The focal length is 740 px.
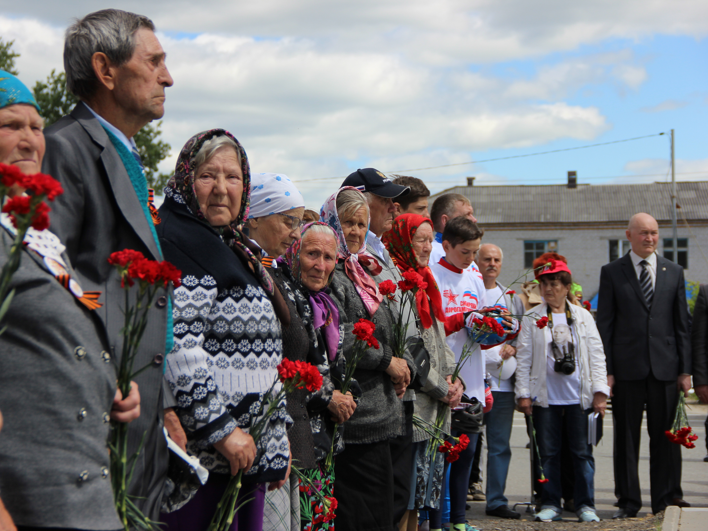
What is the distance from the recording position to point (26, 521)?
1.58 metres

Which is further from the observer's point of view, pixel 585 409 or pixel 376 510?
pixel 585 409

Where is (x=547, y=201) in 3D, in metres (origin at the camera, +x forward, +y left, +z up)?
(46.19, -12.03, 3.96)

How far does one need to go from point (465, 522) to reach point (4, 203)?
16.0ft

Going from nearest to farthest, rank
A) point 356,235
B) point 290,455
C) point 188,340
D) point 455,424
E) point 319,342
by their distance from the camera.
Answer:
point 188,340, point 290,455, point 319,342, point 356,235, point 455,424

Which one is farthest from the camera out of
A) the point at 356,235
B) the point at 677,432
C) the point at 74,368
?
the point at 677,432

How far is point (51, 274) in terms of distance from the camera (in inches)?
66.1

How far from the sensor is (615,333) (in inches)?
276

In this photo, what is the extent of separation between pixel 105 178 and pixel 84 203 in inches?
4.6

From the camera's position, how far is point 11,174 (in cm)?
137

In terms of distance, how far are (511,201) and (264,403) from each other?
149ft

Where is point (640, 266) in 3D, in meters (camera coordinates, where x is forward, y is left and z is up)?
(7.05, -2.71, -0.01)

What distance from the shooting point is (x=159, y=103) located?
2.39m

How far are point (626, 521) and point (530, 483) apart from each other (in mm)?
1734

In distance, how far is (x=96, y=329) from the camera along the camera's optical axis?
1792mm

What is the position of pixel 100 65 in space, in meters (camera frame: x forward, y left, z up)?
(2.28, 0.79, 0.62)

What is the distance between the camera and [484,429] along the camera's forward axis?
400 inches

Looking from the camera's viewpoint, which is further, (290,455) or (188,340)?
(290,455)

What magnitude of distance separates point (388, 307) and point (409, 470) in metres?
0.97

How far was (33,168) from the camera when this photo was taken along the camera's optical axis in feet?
5.89

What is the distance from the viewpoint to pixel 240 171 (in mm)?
2804

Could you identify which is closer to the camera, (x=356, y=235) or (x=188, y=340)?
(x=188, y=340)

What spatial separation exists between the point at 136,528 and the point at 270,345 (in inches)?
32.5
